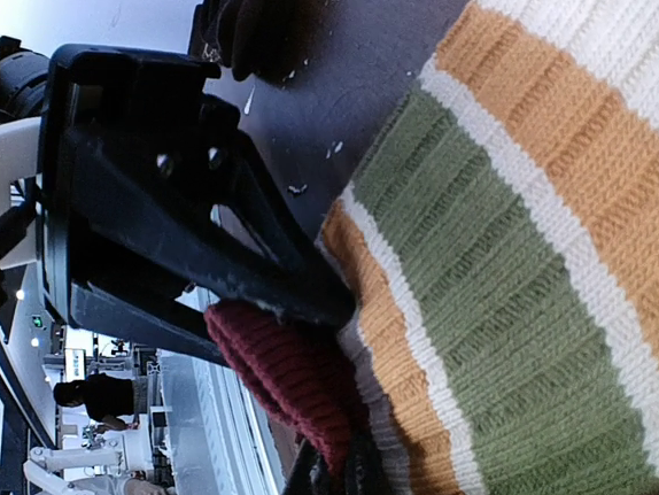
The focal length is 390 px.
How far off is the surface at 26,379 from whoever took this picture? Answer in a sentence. It's 279.4 cm away.
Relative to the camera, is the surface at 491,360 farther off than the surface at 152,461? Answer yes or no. No.
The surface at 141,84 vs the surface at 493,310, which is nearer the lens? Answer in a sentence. The surface at 493,310 is closer.
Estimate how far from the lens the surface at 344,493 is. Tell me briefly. 7.1 cm from the camera.
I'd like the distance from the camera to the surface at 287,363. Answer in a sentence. I'd estimate 9.0 cm.
